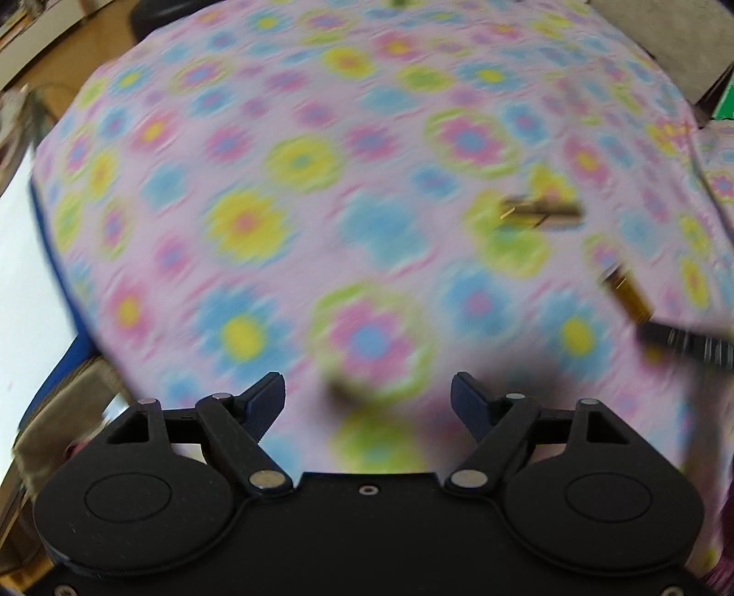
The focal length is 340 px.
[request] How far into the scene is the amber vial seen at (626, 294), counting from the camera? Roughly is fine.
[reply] ~23cm
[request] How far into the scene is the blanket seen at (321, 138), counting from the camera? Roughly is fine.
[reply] ~25cm
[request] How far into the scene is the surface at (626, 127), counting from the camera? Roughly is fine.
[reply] ~30cm
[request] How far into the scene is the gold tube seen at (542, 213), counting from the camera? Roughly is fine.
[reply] ~25cm
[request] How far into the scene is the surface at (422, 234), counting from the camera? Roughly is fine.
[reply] ~23cm
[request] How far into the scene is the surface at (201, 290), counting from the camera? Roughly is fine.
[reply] ~21cm
